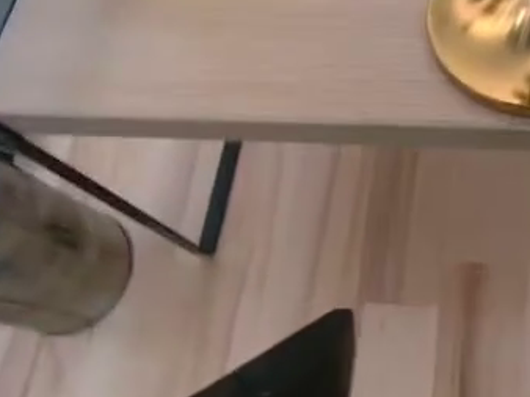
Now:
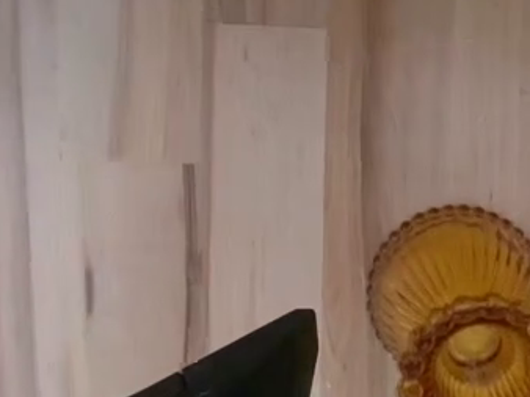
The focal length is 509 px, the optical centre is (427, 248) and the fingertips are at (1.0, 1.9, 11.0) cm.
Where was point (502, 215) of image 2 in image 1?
out of view
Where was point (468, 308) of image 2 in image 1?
out of view
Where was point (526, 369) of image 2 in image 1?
out of view
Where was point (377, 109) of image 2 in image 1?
[472, 363]
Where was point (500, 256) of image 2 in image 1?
out of view
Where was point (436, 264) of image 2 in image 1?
out of view
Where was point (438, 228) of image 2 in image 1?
out of view
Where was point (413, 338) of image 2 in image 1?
out of view
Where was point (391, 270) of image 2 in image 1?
out of view
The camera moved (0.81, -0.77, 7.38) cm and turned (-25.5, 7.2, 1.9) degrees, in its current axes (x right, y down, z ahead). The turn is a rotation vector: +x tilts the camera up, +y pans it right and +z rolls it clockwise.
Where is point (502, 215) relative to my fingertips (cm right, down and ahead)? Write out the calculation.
Match in image 1: out of view, so can't triangulate
Estimated depth ≈ 19.6 cm
Right of the camera = (x - centre x) × depth / focal length = (502 - 427) × 19.6 / 509 = 2.9 cm
Down from the camera = (y - centre y) × depth / focal length = (215 - 248) × 19.6 / 509 = -1.3 cm
From the fingertips = (right, down, depth) - fingertips = (2.9, -1.3, 19.6) - (1.0, 1.9, 11.0) = (1.9, -3.2, 8.6) cm
Would closing now pinch that exact spot? no
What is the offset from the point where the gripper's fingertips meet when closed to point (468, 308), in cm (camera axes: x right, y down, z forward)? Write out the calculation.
Match in image 1: out of view, so can't triangulate
Estimated depth ≈ 11.8 cm
Right of the camera = (x - centre x) × depth / focal length = (468 - 427) × 11.8 / 509 = 1.0 cm
Down from the camera = (y - centre y) × depth / focal length = (308 - 248) × 11.8 / 509 = 1.4 cm
From the fingertips = (right, down, depth) - fingertips = (1.0, 1.4, 11.8) - (1.0, 1.9, 11.0) = (0.0, -0.5, 0.8) cm
Would closing now pinch that exact spot? maybe
